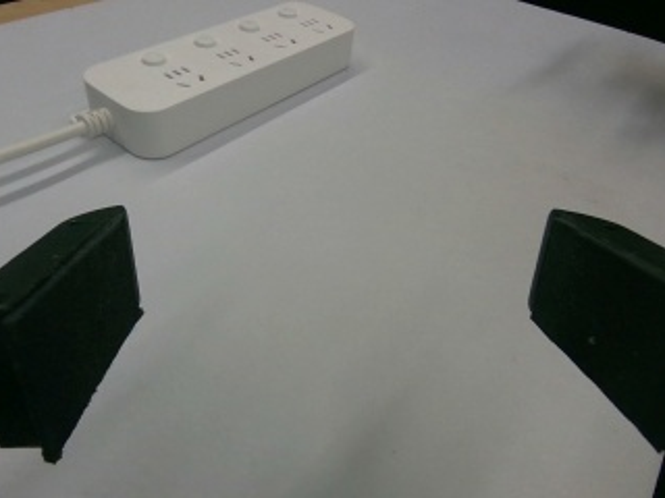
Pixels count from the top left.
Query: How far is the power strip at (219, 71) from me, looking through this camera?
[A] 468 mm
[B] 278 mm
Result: B
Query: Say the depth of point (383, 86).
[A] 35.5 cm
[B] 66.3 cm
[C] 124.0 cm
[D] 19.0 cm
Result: A
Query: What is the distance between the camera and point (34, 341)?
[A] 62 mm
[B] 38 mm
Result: A
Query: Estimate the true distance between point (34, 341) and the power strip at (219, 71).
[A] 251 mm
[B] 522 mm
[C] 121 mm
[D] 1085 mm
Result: A
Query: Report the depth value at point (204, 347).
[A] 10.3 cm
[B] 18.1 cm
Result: B
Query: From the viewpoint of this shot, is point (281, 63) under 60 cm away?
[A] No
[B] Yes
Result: B
